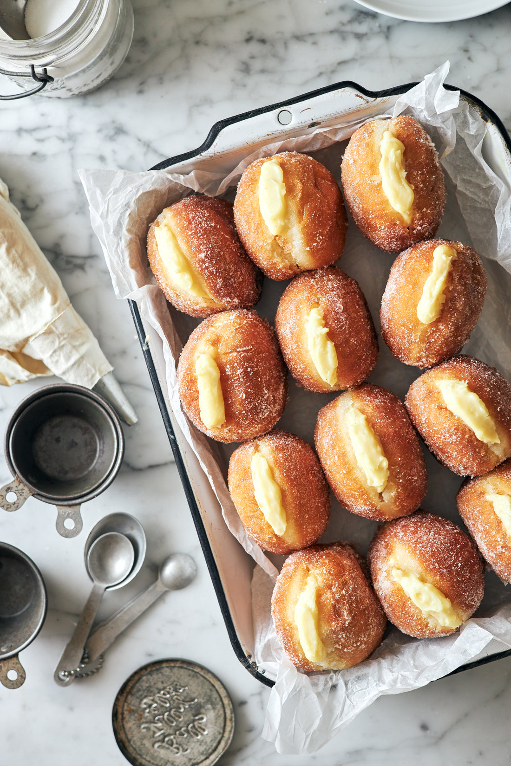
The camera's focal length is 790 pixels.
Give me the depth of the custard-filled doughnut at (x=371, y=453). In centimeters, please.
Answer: 42.5 centimeters.
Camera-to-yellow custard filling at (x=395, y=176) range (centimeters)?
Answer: 42.0 centimeters.
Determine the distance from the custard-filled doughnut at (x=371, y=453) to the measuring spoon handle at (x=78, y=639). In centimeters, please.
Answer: 23.8 centimeters.
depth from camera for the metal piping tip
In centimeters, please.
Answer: 51.4 centimeters.
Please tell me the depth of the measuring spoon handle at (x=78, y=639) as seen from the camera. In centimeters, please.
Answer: 51.8 centimeters.
